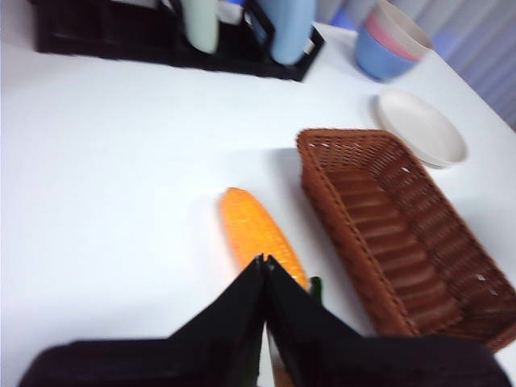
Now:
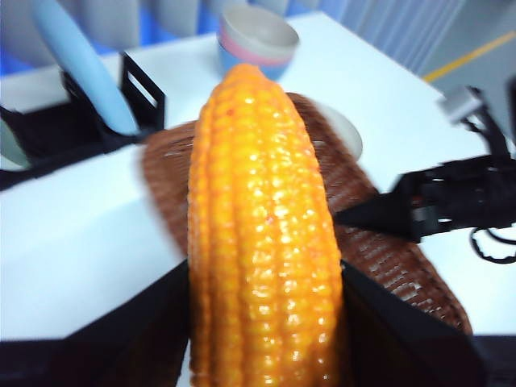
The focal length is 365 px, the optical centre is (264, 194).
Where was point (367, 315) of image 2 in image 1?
on the gripper
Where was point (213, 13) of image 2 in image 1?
[347, 10]
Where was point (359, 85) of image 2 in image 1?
[461, 109]
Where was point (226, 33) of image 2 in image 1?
[376, 15]
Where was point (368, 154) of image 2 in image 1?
[468, 161]
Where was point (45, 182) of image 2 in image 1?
[209, 77]
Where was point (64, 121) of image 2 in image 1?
[230, 38]
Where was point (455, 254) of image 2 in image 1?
out of view
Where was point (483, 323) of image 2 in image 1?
out of view
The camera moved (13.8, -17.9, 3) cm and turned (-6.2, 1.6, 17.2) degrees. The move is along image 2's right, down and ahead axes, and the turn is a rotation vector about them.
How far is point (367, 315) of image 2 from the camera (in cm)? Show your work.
Same point in image 1: it moves with the camera, so can't triangulate
Depth by eye ≈ 9.6 cm
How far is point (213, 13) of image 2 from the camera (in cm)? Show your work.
Same point in image 1: (347, 10)
Lens distortion: small
Without the rotation = (347, 10) rotated by (6.2, -1.6, -17.2) degrees = (274, -58)
Disparity in y = -58 - 13 = -71 px
Pixels from centre = -58 - 194 = -252 px
Depth = (focal length · move down - pixels from centre · move ahead) / disparity = (365 · (-17.9) - (-252) · 3) / (-71) = (-6533.5 - (-756)) / (-71) = -5777.5 / (-71) = 81.4 cm
